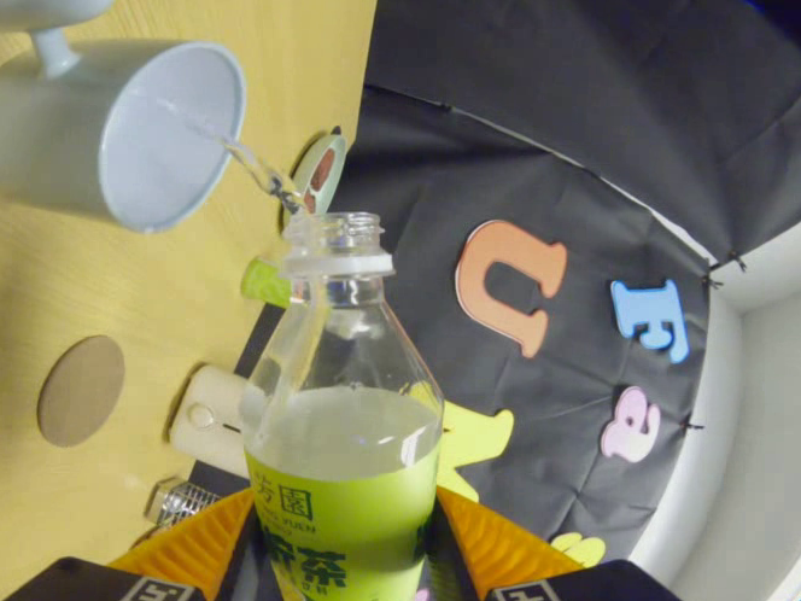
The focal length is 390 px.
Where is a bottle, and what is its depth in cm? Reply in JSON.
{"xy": [343, 396], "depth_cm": 10.2}
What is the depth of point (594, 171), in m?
0.890
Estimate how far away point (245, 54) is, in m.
0.284
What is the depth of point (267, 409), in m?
0.106
